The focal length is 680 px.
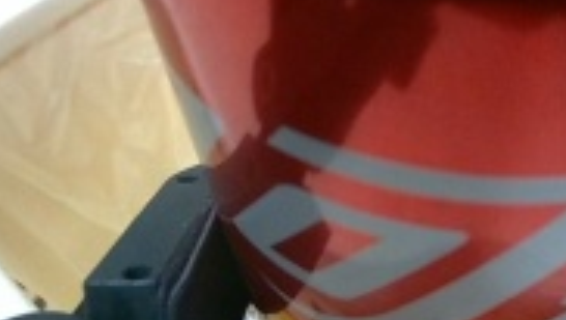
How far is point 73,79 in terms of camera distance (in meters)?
0.162

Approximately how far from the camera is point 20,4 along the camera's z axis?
0.472ft

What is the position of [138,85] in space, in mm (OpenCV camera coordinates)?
(-36, -19, 179)

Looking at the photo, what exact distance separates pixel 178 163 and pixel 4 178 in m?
0.056

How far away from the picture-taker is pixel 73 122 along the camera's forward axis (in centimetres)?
16.9

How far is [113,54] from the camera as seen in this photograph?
16.8 cm

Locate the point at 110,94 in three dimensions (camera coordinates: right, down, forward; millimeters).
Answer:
(-42, -16, 174)

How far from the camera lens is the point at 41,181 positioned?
0.554 ft

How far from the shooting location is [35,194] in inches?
6.63

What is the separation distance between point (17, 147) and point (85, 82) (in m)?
0.021

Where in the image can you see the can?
(455, 147)

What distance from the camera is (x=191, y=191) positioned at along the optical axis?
0.095 metres

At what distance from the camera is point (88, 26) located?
6.23 inches
